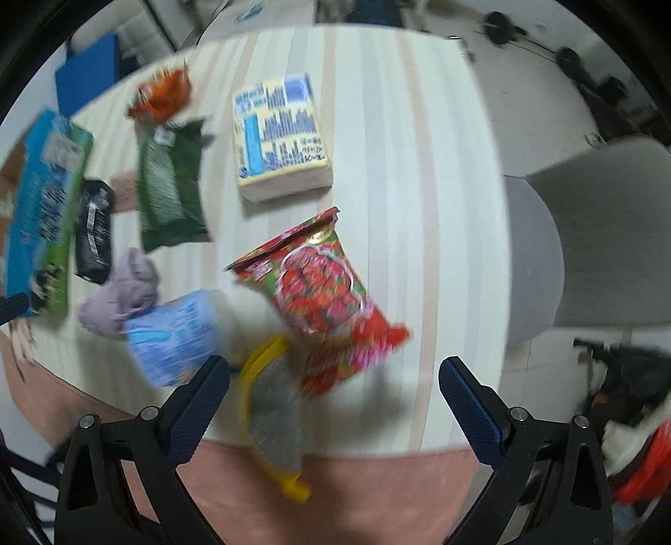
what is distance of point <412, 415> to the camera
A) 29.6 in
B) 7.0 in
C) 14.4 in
B
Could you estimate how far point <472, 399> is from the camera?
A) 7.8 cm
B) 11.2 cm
A
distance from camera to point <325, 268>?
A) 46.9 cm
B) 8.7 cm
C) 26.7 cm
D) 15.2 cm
D
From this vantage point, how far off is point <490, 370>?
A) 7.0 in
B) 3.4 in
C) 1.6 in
A
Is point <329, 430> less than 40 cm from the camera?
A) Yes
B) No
A
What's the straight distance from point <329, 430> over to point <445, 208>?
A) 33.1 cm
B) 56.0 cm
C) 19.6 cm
C
